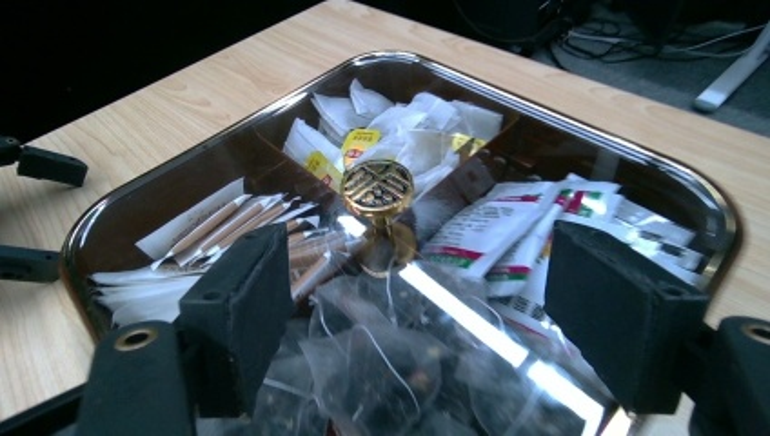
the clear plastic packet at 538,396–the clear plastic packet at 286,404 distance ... 95 millimetres
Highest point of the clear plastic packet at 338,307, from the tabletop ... 58 millimetres
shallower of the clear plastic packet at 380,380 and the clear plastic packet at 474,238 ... The clear plastic packet at 380,380
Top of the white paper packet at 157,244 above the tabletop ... 47 millimetres
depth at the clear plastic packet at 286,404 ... 154 millimetres
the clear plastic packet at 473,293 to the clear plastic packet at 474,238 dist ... 45 millimetres
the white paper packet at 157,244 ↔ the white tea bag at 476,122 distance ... 209 millimetres
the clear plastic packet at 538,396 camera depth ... 139 millimetres
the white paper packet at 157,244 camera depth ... 219 millimetres
